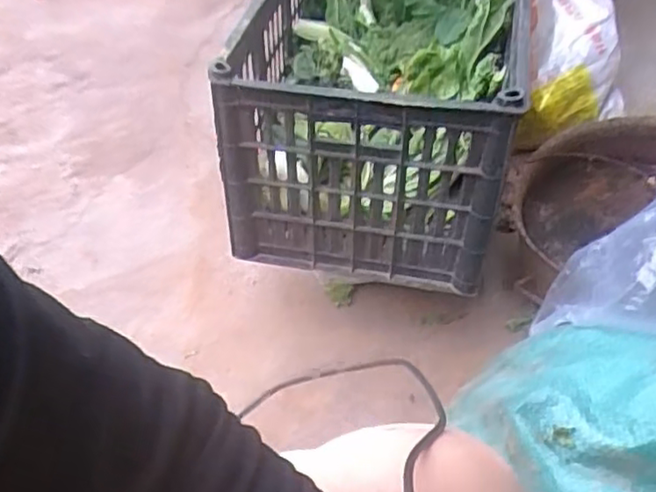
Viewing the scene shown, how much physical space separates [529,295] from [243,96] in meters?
0.48

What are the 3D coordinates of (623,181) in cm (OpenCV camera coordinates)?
(45.1, -9.9, 104.0)

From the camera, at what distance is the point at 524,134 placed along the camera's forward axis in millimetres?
1252

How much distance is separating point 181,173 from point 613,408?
3.255 feet

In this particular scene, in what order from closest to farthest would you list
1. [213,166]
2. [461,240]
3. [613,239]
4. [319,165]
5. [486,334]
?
[613,239] → [461,240] → [319,165] → [486,334] → [213,166]

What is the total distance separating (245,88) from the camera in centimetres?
72.2

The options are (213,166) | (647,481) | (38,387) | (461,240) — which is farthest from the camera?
(213,166)

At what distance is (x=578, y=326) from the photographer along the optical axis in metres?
0.68

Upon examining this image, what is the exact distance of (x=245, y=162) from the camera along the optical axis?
798 millimetres

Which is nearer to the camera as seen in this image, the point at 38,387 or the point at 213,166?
the point at 38,387

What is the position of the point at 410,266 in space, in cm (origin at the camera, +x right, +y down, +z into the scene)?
(10.6, 2.7, 85.9)

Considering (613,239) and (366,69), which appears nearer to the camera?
(613,239)

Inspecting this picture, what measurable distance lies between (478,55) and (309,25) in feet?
0.90

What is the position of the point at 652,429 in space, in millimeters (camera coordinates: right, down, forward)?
(233, 132, 485)

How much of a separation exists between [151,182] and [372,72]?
0.53 metres

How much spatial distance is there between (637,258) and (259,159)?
419 mm

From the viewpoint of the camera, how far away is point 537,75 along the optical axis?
1210 millimetres

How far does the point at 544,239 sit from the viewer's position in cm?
98.3

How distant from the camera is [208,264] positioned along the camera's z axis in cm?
116.3

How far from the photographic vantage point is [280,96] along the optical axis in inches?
27.79

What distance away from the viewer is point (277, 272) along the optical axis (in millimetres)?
1067

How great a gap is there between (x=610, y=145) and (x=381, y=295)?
0.42 meters
